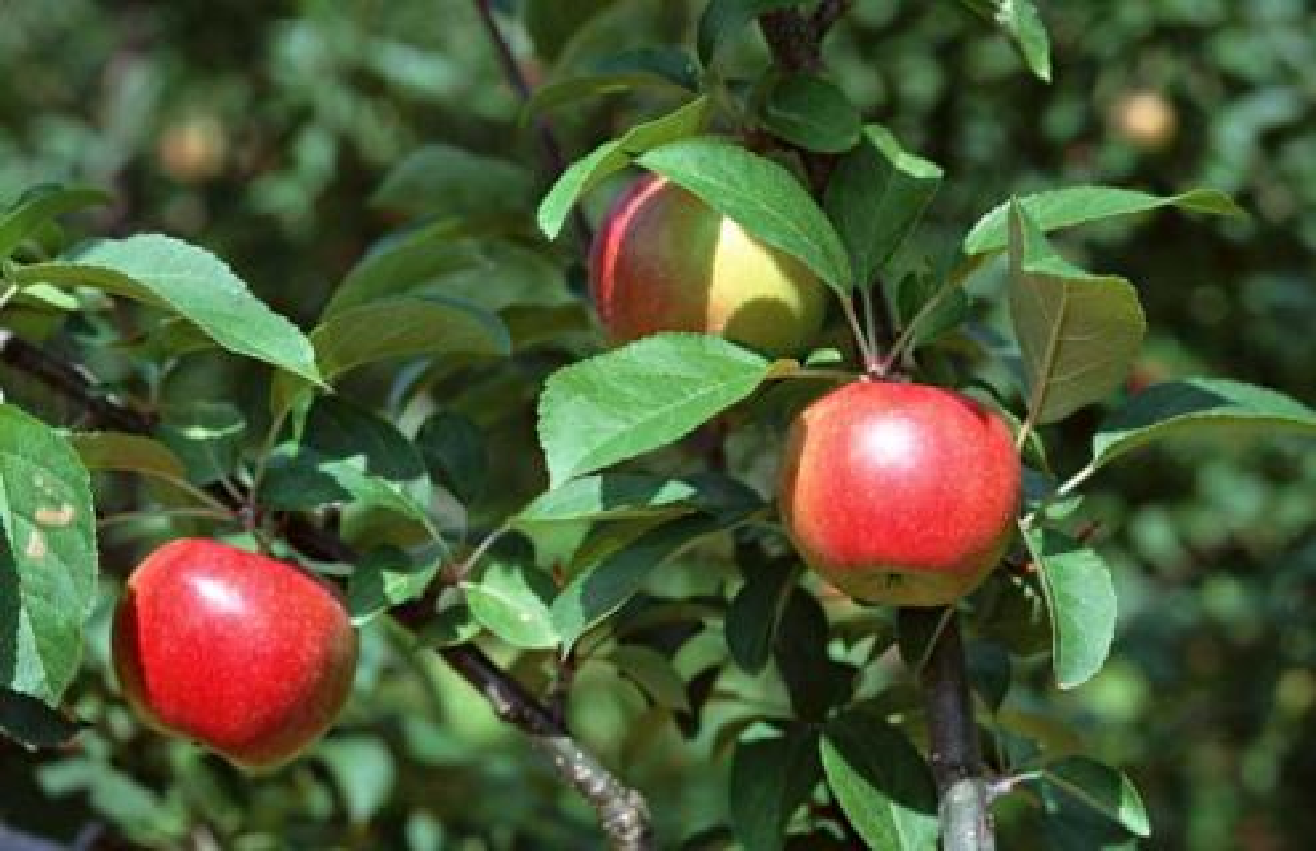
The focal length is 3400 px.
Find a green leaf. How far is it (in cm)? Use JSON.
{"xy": [187, 296], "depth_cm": 99.1}
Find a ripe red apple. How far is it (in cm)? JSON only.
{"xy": [232, 650], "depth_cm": 104.6}
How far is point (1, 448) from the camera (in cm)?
98.2
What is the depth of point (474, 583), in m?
1.09
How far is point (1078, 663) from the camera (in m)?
0.98
